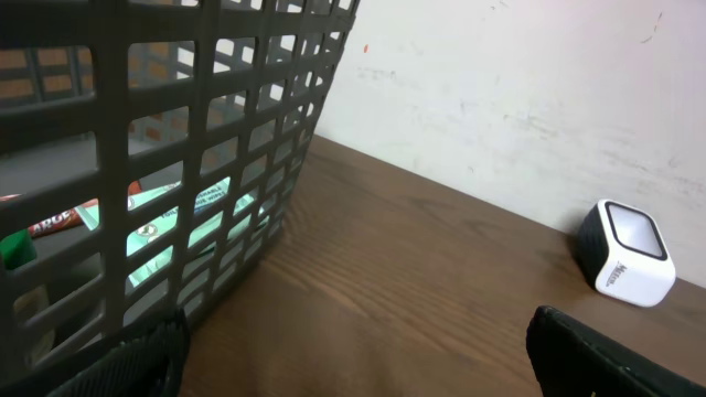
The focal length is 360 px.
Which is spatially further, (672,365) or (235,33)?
(672,365)

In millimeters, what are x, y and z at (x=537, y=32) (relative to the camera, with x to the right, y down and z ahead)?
(249, -227, 485)

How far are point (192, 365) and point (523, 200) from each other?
1.731 feet

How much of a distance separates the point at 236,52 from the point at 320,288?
23.0 cm

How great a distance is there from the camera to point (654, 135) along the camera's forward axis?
1.613 ft

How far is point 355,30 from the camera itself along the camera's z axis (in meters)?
0.56

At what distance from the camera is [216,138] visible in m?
0.15

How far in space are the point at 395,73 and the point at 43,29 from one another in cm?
53.6

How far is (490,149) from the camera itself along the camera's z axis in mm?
567

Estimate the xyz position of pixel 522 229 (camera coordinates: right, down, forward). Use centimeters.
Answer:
(25.6, 4.8, 54.9)

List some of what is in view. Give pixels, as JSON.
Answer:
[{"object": "teal packet", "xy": [158, 228]}, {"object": "basket wall", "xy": [221, 110]}]

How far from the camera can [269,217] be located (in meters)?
0.28

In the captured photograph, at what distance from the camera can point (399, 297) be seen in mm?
357

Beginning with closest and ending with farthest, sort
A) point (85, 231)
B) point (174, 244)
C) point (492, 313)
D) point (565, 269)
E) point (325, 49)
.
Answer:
1. point (174, 244)
2. point (325, 49)
3. point (85, 231)
4. point (492, 313)
5. point (565, 269)

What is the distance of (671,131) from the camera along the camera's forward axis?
1.591 feet

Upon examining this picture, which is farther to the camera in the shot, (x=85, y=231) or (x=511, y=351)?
(x=511, y=351)

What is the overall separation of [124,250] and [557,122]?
562mm

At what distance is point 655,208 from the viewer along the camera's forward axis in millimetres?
529
